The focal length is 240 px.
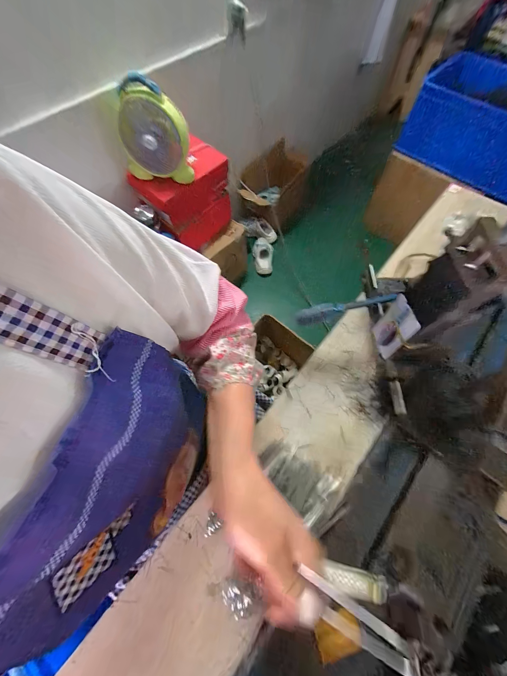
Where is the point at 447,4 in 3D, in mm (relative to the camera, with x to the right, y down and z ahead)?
(889, -1531, 1101)

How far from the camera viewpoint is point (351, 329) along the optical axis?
18.35 inches

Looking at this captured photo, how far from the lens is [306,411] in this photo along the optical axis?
41.2 cm

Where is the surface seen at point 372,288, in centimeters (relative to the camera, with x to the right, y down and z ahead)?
(21.0, -8.7, 42.3)

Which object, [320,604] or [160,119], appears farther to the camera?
[160,119]

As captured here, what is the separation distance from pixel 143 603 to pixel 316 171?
4.426ft

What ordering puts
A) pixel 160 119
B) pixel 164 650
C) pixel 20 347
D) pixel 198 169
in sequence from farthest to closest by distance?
1. pixel 198 169
2. pixel 160 119
3. pixel 164 650
4. pixel 20 347

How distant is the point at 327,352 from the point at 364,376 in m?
0.076

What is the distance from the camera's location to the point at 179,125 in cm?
74.5

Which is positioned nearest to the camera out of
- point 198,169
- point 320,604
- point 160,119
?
point 320,604

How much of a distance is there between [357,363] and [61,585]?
0.445 meters

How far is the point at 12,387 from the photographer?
0.134 metres

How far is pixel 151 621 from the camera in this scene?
312mm

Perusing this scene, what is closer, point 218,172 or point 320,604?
point 320,604

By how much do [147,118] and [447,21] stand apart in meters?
1.654

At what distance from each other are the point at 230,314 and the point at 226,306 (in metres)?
0.011

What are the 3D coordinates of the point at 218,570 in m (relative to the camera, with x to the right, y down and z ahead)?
(-0.048, 0.314, 0.324)

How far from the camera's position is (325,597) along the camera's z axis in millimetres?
178

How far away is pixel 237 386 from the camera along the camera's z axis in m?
0.260

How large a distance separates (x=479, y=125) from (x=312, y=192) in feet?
2.231

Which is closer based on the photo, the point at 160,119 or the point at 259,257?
the point at 160,119

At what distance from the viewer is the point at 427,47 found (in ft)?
4.654

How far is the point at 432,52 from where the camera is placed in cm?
146.7
